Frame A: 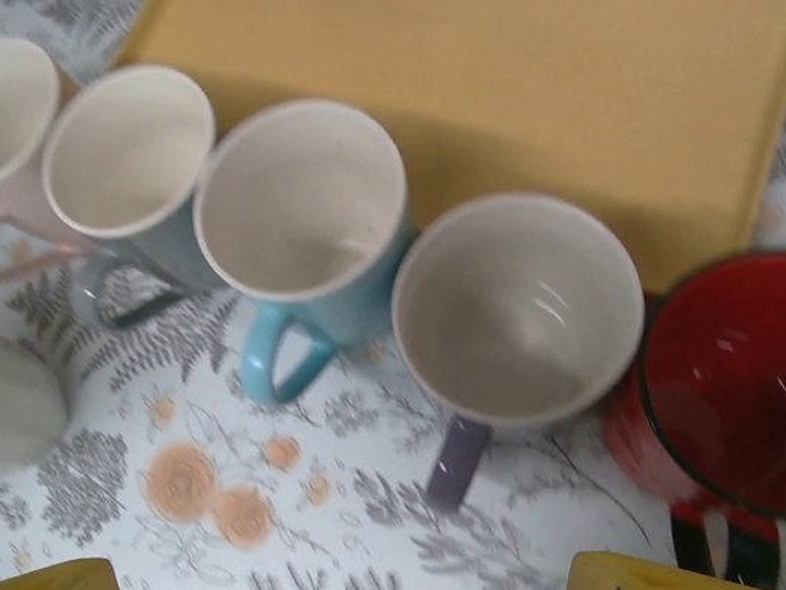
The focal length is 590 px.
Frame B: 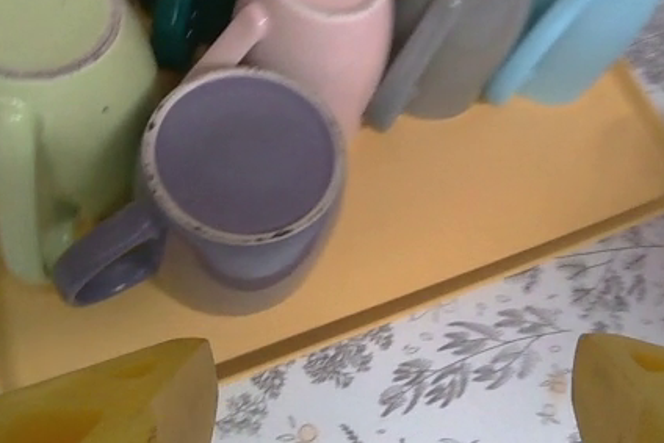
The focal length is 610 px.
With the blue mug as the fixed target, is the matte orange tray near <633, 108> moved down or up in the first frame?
down

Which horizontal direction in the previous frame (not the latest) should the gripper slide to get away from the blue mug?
right

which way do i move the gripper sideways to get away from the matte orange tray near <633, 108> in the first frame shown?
left

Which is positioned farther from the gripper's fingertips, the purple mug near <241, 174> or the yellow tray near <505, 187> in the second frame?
yellow tray

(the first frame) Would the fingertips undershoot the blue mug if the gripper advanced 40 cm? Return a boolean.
False

